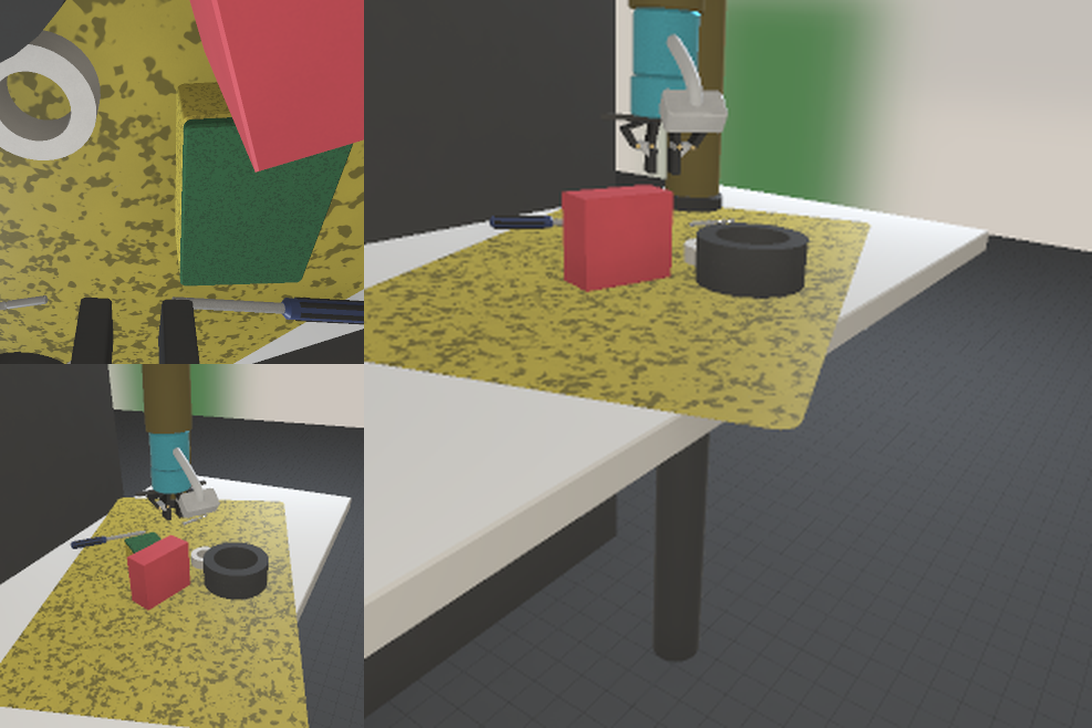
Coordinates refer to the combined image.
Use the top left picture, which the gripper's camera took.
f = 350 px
- how far from the screwdriver at pixel (302, 309) are the gripper tips right now
Measure in cm. Number only.
= 18.5
- how far from the roll of tape at pixel (27, 127) are the gripper tips right now
Measure in cm. Number only.
= 9.8
- how far from the drill bit at pixel (7, 304) are the gripper tips right now
Measure in cm. Number only.
= 18.2
- how far from the sponge at pixel (242, 202) are the gripper tips right now
Measure in cm. Number only.
= 6.8
